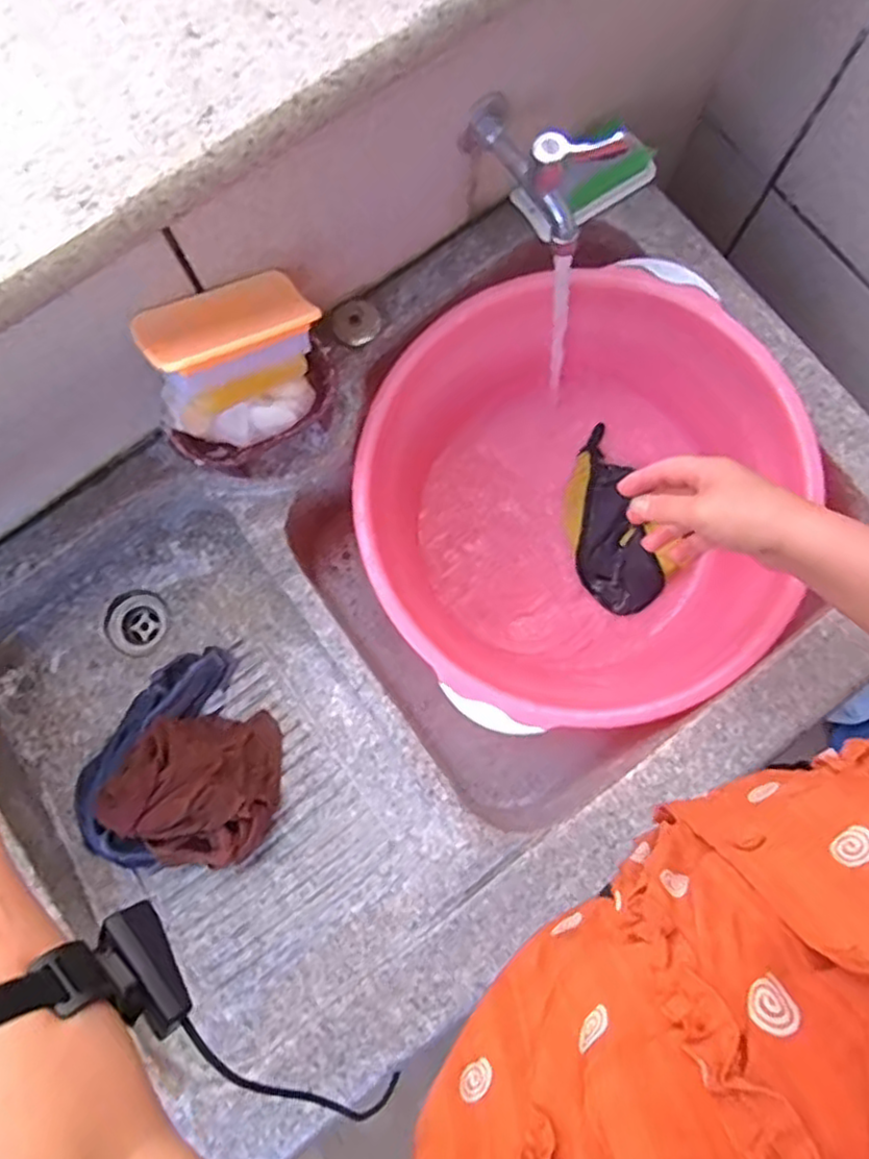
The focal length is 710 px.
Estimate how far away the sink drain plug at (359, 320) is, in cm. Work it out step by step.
Opposite edges: (329, 323), (383, 323)
Real size ~ 5.1 cm
Apparent size = 383 - 329 = 54 px
Depth = focal length * real size / apparent size = 710 * 5.1 / 54 = 67.1 cm
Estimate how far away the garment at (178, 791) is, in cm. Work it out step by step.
Opposite edges: (96, 799), (280, 799)
Real size ~ 16.1 cm
Apparent size = 280 - 96 = 184 px
Depth = focal length * real size / apparent size = 710 * 16.1 / 184 = 62.1 cm
